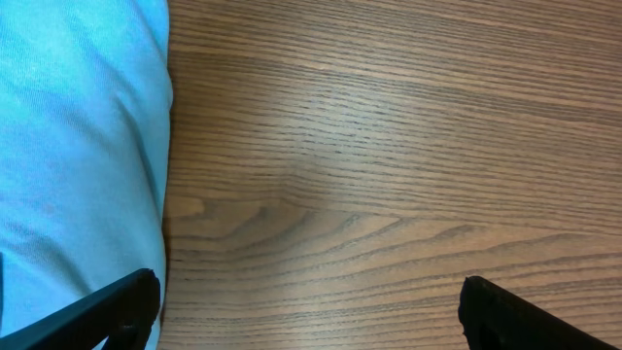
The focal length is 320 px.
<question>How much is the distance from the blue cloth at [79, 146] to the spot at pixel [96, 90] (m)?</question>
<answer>Around 0.032 m, point to point.</answer>
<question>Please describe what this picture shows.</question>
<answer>The picture shows a brown wood-grain surface with a light blue cloth lying along the left side and two black gripper fingers extending in from the lower corners.</answer>
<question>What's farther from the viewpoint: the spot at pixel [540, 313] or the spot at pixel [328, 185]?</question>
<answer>The spot at pixel [328, 185] is further.</answer>
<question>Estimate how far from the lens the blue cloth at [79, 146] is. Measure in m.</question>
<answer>Close to 0.172 m.</answer>
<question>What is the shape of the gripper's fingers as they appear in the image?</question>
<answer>They are elongated and taper toward blunt, rounded tips.</answer>
